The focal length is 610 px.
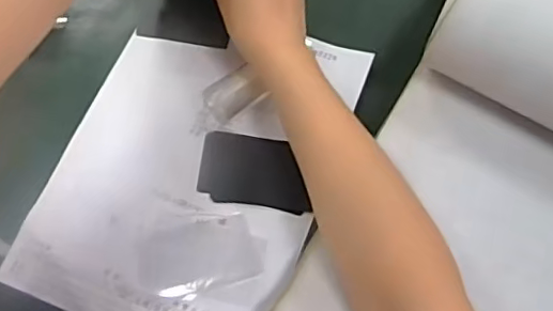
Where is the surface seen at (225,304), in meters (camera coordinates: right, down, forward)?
(-0.039, 0.112, 0.460)

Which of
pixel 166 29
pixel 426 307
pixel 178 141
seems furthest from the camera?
pixel 166 29

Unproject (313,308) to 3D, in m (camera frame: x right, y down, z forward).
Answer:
(0.026, 0.105, 0.421)

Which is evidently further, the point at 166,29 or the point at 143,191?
the point at 166,29

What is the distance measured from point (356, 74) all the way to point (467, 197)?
0.486 feet

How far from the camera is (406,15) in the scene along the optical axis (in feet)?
1.847

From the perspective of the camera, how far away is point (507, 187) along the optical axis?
45.5cm

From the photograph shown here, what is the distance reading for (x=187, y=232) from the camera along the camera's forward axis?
48.1cm

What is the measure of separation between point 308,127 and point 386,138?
0.072 m

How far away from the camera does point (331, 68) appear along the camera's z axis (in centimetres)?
54.5

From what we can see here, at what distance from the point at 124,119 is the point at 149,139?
28 millimetres

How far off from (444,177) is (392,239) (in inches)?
4.11

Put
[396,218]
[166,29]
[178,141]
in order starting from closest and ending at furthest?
[396,218], [178,141], [166,29]

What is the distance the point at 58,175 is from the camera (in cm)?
49.1

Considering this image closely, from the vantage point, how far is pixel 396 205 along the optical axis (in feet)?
1.278

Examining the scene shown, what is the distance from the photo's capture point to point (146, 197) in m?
0.490

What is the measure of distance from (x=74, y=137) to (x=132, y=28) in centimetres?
11.8

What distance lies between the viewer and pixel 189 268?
1.534 ft

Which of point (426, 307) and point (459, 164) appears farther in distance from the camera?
point (459, 164)

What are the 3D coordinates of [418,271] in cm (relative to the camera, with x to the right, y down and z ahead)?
(8.3, 6.8, 36.2)

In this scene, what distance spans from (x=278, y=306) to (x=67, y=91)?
0.261 meters

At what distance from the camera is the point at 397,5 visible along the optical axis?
1.864ft

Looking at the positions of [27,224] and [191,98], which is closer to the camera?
[27,224]
